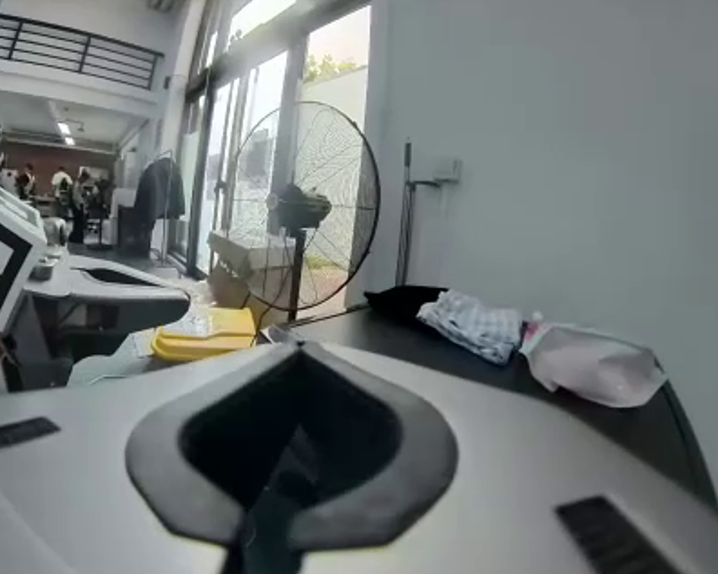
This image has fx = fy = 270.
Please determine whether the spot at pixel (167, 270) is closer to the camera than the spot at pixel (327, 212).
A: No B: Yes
A: No

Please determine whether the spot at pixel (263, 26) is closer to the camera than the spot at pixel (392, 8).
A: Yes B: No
B: No

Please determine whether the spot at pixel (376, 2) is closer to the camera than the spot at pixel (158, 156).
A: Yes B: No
A: Yes

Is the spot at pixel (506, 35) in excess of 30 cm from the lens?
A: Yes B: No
A: Yes

